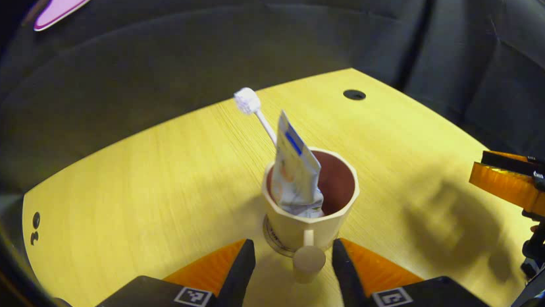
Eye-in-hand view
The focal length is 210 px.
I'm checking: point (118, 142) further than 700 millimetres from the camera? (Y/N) N
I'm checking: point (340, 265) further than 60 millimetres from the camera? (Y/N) Y
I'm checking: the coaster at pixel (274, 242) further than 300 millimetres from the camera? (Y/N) N
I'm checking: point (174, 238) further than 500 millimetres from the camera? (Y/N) N
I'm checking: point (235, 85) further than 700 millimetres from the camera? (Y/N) N
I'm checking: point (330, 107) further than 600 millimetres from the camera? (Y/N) N
